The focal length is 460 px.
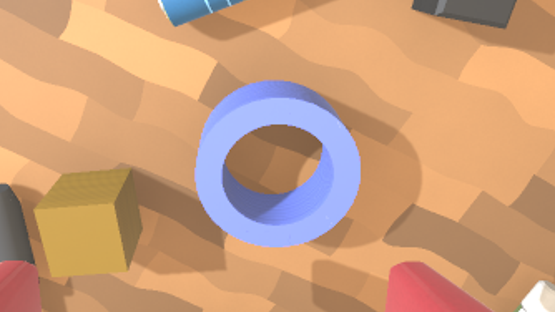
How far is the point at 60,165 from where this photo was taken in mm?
145

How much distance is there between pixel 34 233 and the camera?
0.155 metres

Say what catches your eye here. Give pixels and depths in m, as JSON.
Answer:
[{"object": "plug", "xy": [10, 241], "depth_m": 0.143}, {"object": "cube", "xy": [90, 223], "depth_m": 0.129}]

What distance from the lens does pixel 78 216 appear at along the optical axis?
0.128 metres

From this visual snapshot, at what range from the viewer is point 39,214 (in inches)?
4.97

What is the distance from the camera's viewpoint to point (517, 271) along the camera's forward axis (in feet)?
0.580

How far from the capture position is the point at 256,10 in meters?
0.131

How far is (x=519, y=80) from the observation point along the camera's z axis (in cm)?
14.7

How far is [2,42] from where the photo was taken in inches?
5.02

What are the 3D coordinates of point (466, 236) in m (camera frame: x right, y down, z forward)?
(0.063, 0.027, 0.169)

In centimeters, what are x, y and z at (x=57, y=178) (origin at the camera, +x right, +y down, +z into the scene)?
(-7.4, 0.7, 14.7)
